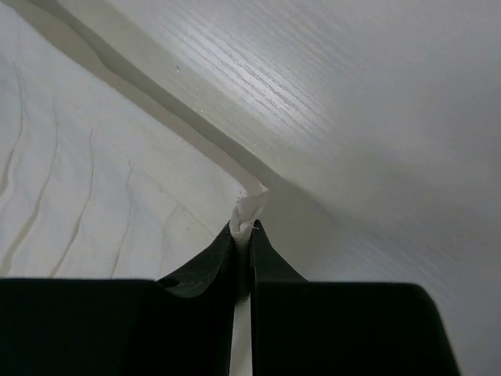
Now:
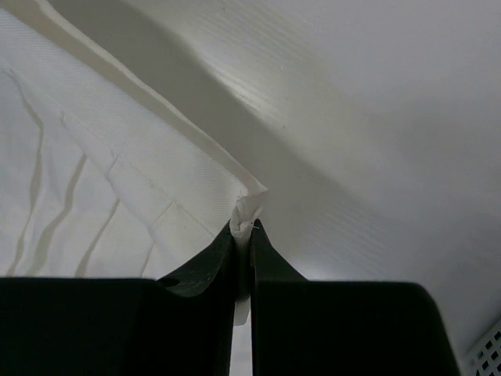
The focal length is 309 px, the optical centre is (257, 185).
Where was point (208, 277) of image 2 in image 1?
on the gripper
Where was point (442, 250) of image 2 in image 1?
out of view
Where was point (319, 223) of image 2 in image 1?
hidden
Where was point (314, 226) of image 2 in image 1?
hidden
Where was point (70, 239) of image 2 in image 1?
hidden
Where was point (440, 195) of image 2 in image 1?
hidden
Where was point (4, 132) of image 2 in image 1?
out of view
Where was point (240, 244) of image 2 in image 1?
on the gripper
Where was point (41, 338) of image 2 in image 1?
on the gripper
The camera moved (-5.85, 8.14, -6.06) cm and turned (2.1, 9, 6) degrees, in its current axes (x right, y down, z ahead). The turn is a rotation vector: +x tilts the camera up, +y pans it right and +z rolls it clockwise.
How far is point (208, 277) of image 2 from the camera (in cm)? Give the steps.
Match in image 1: it moves with the camera, so can't triangulate
Estimated depth ≈ 7.9 cm
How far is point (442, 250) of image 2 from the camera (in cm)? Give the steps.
Match in image 1: out of view, so can't triangulate
Estimated depth ≈ 25.0 cm
